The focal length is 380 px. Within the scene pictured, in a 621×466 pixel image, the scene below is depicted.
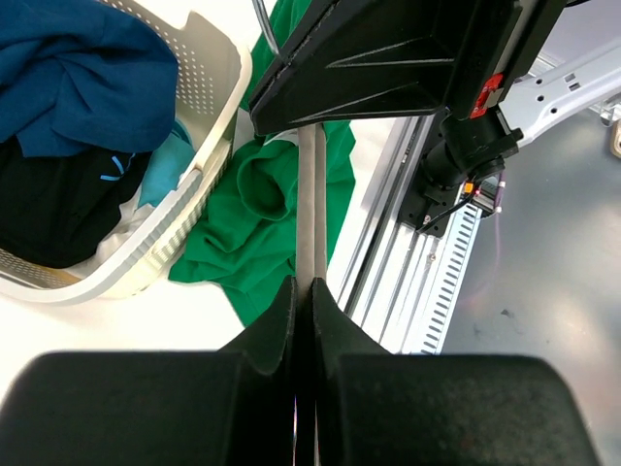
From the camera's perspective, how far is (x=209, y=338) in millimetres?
439

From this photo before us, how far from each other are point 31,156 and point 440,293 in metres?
0.476

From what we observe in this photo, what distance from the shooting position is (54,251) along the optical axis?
0.331 metres

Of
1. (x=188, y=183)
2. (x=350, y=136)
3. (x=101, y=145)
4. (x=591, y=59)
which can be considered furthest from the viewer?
(x=350, y=136)

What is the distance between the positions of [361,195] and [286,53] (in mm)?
393

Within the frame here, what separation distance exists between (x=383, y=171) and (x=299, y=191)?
0.401 meters

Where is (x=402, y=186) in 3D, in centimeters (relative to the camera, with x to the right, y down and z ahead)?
(12.8, -7.0, 53.5)

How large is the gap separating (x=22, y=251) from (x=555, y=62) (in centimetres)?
80.2

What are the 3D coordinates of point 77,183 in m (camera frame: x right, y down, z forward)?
(-0.205, -0.047, 0.327)

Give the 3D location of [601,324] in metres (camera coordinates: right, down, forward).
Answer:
(0.428, 0.131, 0.554)

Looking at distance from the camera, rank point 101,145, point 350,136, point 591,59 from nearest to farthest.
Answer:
point 101,145
point 591,59
point 350,136

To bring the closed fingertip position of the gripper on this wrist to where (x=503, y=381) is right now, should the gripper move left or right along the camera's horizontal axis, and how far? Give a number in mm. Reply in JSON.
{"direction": "right", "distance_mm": 19}

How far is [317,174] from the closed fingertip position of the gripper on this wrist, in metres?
0.051

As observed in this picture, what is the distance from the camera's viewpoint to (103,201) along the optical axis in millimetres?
342

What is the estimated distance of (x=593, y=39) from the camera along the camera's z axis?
2.120 ft

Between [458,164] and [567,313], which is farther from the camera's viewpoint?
[567,313]

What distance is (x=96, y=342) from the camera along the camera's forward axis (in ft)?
1.353

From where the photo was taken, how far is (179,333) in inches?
17.04

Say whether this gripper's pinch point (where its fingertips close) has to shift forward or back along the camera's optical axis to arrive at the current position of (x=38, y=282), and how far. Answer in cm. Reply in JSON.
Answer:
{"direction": "forward", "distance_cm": 13.9}

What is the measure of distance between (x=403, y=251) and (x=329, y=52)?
0.411 metres

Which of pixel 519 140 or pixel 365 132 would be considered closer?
pixel 519 140

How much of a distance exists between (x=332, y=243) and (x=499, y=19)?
37.6 cm

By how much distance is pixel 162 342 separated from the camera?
42.7cm

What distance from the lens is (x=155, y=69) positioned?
0.348 m

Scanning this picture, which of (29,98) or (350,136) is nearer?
(29,98)

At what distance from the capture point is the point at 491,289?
53.1 cm

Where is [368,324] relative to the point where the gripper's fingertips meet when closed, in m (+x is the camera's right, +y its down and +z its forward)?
(0.074, 0.093, 0.333)
